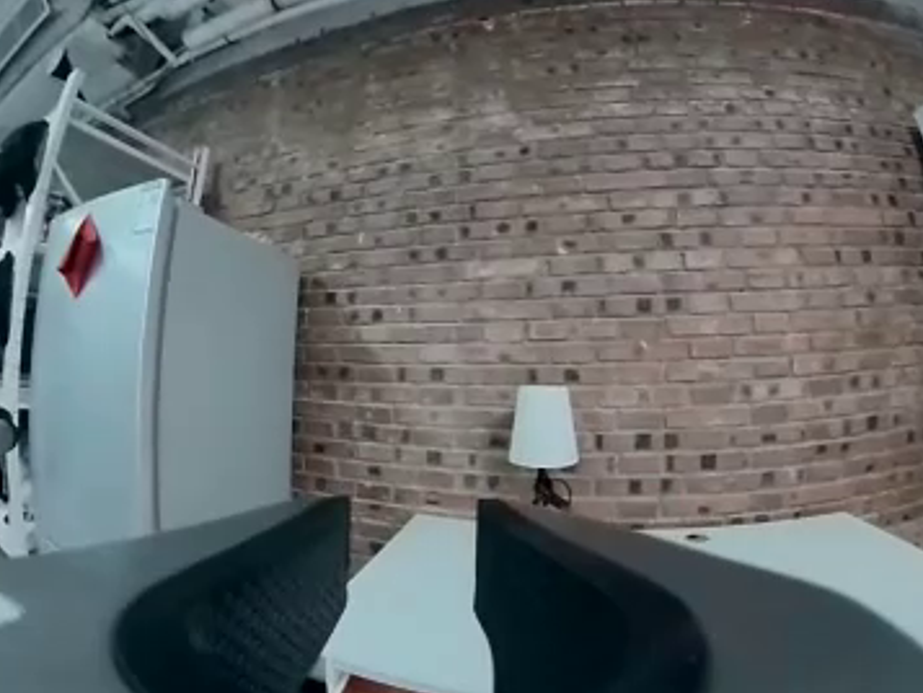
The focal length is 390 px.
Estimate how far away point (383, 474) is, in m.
1.08
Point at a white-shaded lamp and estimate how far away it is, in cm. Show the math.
Location: (546, 435)
Edges: (510, 446), (575, 446)
Span in pixels = 575 - 510 = 65 px
Physical span ≈ 14.2 cm
Distance = focal length · physical span / span in pixels = 390 · 14.2 / 65 = 85.2 cm
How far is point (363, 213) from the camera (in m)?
1.23
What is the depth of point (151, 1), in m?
1.21
